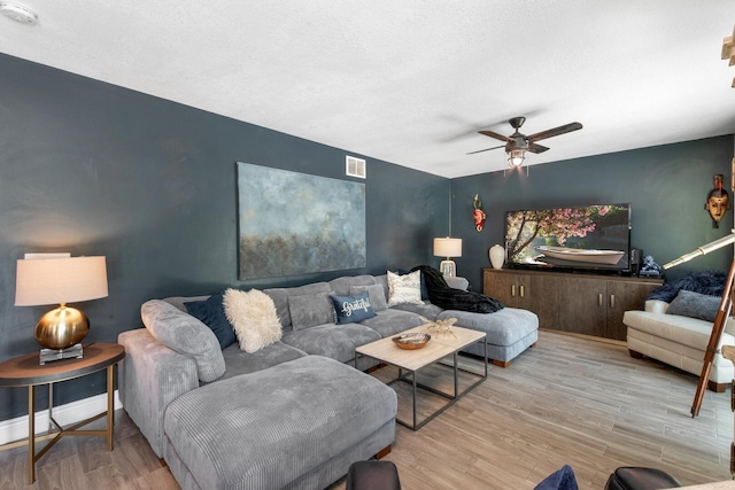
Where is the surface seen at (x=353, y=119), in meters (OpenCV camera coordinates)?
(-0.14, -1.24, 3.23)

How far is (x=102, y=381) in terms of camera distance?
2.48 metres

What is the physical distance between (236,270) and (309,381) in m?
1.71

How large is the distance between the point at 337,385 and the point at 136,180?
226cm

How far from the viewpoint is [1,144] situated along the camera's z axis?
210 cm

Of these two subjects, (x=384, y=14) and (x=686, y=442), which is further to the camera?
(x=686, y=442)

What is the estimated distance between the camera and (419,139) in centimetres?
386

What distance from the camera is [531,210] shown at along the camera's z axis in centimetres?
510

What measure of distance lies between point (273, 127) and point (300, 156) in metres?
0.44

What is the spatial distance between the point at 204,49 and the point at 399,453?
2.79 metres

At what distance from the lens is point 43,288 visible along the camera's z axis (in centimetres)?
185

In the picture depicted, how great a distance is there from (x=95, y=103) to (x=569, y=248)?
5491 millimetres

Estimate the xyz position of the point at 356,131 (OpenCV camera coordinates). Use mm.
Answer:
(-119, -1239, 3562)

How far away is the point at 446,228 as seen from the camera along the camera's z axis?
620cm

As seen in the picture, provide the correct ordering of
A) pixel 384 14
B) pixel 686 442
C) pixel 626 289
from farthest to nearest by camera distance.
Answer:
pixel 626 289 > pixel 686 442 > pixel 384 14

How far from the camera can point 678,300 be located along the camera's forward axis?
346cm

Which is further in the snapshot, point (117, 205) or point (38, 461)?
point (117, 205)

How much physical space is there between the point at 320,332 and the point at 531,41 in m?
2.67

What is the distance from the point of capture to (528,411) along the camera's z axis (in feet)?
8.23

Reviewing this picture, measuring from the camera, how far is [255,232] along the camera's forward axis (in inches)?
130

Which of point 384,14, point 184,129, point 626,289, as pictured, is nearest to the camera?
point 384,14

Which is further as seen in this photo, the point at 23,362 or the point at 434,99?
the point at 434,99

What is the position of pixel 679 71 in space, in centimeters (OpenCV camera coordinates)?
(221, -123, 231)
